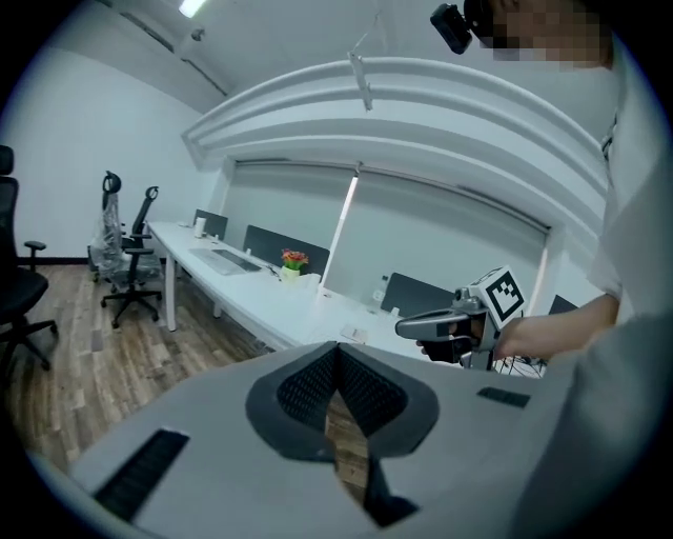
Point (212, 232) is how far from the camera? Reply in plain English.
The depth at point (212, 232) is 5 feet.
Point (303, 163) is how far from the camera? Reply in plain English.
The depth at point (303, 163) is 5 feet.
Point (343, 183) is how far from the camera? Reply in plain English.
The depth at point (343, 183) is 4 feet.
